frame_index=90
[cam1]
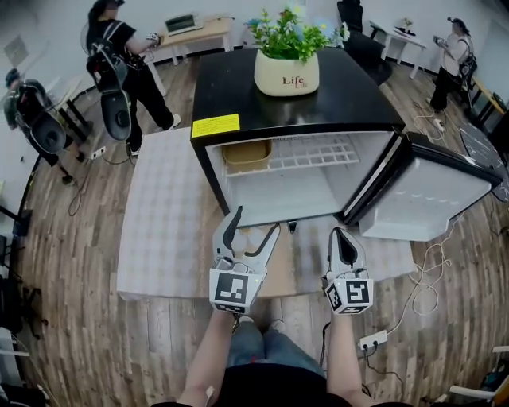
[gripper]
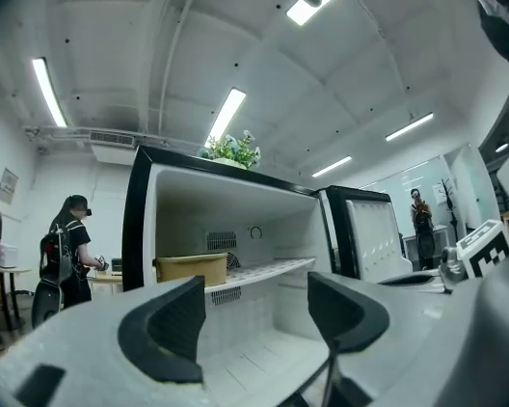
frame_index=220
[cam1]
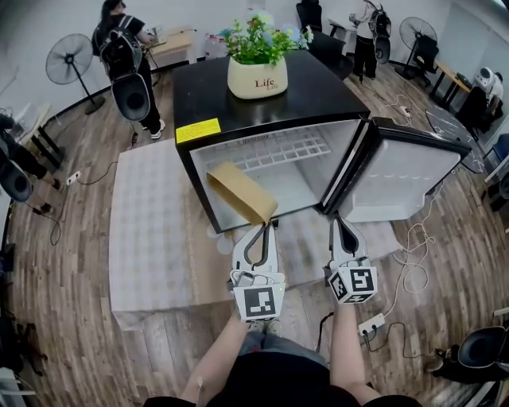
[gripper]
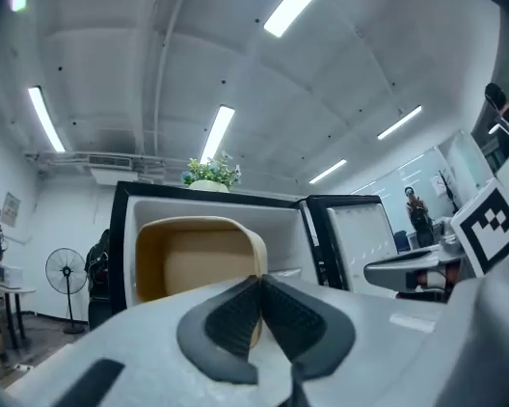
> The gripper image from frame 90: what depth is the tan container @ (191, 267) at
178 millimetres
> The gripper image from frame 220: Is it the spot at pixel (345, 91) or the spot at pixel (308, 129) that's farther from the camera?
The spot at pixel (308, 129)
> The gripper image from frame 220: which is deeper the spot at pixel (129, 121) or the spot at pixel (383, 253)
The spot at pixel (129, 121)
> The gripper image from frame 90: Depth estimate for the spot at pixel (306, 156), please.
4459 millimetres
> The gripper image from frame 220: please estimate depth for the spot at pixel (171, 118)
2290 millimetres
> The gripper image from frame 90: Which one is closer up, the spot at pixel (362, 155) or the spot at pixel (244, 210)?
The spot at pixel (244, 210)
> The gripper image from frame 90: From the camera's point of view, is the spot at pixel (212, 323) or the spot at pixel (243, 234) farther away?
The spot at pixel (243, 234)
